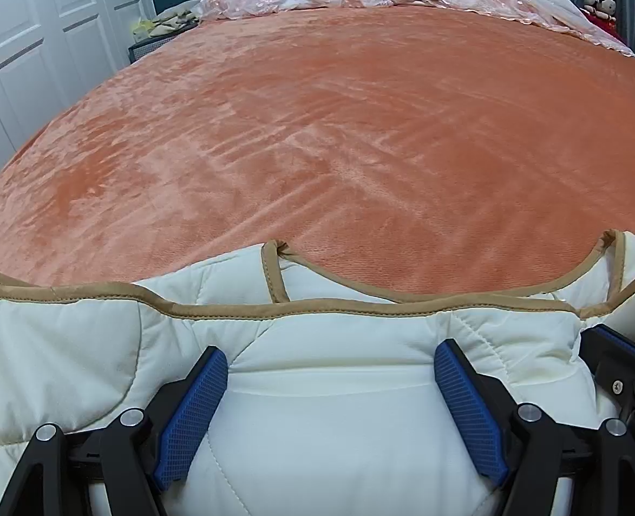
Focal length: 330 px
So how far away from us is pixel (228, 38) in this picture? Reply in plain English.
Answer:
The distance from the camera to pixel (228, 38) is 61.8 cm.
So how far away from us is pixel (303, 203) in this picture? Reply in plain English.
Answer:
The distance from the camera to pixel (303, 203) is 18.1 cm.
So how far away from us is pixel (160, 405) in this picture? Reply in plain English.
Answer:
The distance from the camera to pixel (160, 405) is 7.9 cm.
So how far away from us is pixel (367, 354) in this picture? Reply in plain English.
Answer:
The distance from the camera to pixel (367, 354) is 11.1 cm.
